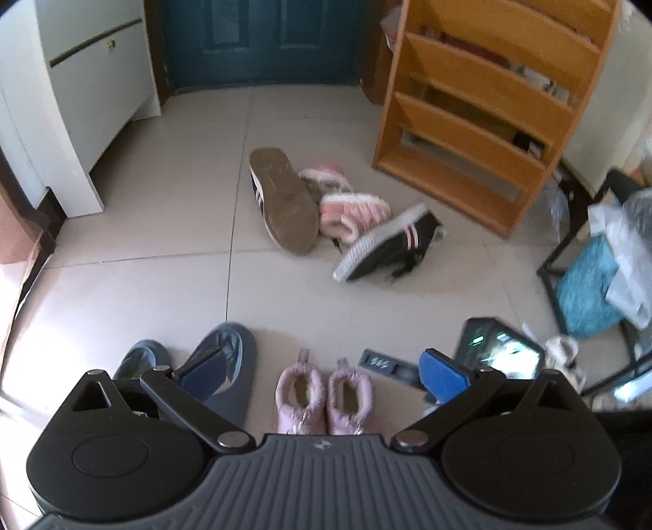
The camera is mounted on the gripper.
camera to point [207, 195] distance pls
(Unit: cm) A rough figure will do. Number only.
69
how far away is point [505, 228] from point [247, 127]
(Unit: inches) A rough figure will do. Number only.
33
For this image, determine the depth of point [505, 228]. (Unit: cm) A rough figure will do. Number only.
67
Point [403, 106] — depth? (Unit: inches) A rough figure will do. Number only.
25
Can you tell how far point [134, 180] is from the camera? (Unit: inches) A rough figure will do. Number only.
28
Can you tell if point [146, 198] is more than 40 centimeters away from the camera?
yes
